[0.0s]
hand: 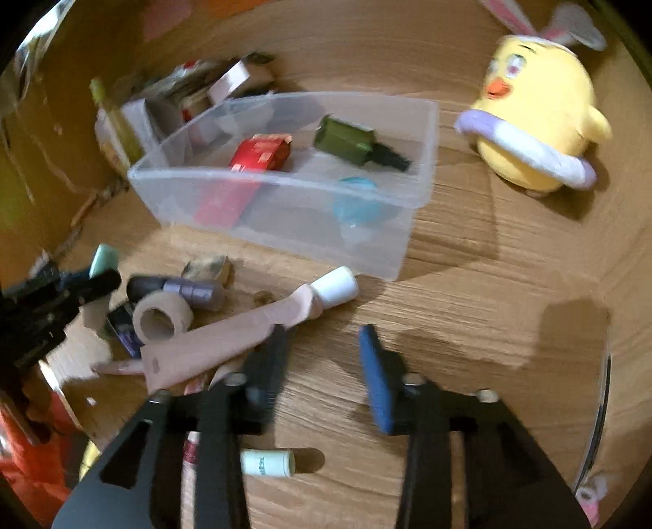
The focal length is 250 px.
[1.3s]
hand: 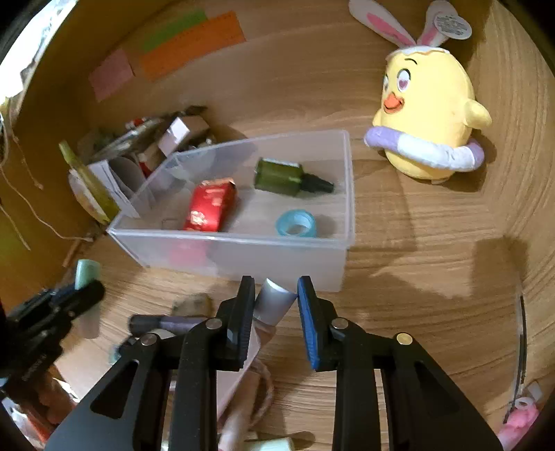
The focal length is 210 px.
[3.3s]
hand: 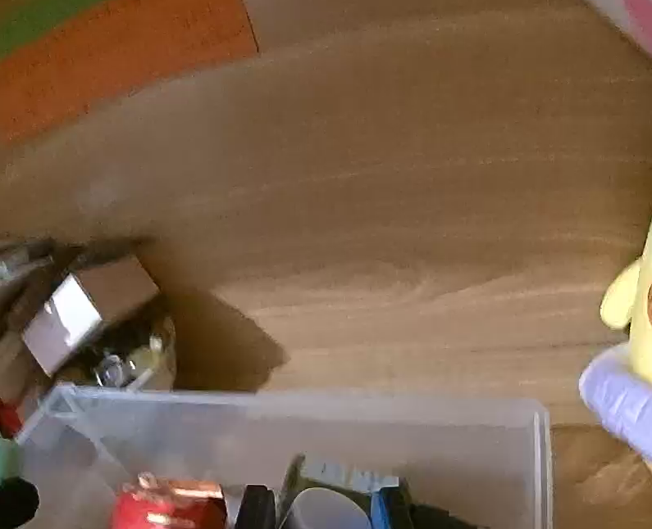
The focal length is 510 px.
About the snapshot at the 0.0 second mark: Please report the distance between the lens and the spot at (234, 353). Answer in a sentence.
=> The image puts the spot at (234, 353) at a depth of 13.2 cm.
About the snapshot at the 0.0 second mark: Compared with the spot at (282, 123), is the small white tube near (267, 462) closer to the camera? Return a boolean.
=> True
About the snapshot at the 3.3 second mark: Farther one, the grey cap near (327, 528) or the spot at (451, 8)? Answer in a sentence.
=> Between the grey cap near (327, 528) and the spot at (451, 8), the object deeper in the scene is the spot at (451, 8).
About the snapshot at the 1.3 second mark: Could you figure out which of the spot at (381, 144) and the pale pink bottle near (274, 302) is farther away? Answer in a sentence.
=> Checking the spot at (381, 144) against the pale pink bottle near (274, 302), the farther from the camera turns out to be the spot at (381, 144).
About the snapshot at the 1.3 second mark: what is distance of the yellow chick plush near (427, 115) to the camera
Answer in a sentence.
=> Measured from the camera, the yellow chick plush near (427, 115) is 15.2 cm away.
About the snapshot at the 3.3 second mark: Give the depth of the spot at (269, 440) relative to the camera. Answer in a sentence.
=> The camera is separated from the spot at (269, 440) by 22.5 cm.
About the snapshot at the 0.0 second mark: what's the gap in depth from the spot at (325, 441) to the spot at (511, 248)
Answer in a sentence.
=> From the camera, the spot at (511, 248) is more distant than the spot at (325, 441) by 5.2 cm.
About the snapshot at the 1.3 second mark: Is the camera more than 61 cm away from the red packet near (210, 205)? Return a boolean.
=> False
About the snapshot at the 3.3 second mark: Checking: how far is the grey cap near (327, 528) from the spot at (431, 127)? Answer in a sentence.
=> Between the grey cap near (327, 528) and the spot at (431, 127), the distance is 22.0 cm.
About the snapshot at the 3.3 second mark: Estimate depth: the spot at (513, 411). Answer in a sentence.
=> By my estimate, the spot at (513, 411) is 18.3 cm from the camera.
